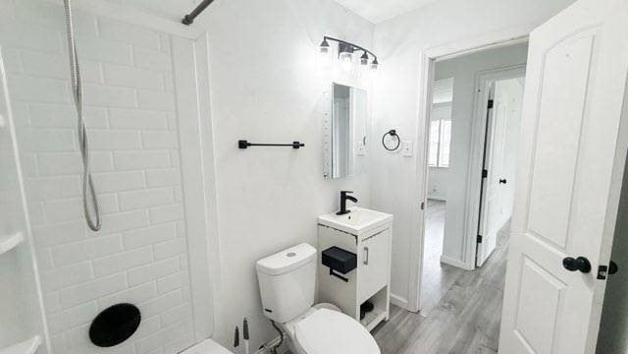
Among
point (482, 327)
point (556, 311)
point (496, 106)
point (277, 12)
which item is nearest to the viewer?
point (556, 311)

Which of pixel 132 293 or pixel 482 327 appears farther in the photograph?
pixel 482 327

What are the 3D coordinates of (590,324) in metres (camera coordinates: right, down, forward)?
(1.10, 0.58, 1.00)

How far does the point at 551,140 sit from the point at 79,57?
6.76 feet

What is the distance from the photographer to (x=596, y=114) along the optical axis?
1002 millimetres

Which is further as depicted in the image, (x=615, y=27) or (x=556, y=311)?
(x=556, y=311)

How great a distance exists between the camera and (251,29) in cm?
142

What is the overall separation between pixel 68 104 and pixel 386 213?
6.62 ft

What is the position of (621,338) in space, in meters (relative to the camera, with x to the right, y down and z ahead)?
(1.38, 0.72, 1.13)

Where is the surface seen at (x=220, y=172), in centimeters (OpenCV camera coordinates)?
(-50, -2, 135)

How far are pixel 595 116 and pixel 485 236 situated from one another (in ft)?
7.47

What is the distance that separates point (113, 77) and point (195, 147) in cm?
41

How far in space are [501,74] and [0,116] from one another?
329cm

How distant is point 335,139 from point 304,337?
130 cm

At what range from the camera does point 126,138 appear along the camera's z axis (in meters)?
1.04

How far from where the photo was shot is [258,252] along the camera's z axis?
1569mm

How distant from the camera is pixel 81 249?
97 cm

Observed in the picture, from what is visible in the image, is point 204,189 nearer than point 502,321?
Yes

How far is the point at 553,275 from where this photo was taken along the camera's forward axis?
1.22 m

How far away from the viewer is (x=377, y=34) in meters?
2.18

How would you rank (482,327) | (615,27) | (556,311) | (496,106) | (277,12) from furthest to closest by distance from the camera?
(496,106) → (482,327) → (277,12) → (556,311) → (615,27)

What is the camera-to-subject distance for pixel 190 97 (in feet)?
3.93

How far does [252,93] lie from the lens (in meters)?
1.46
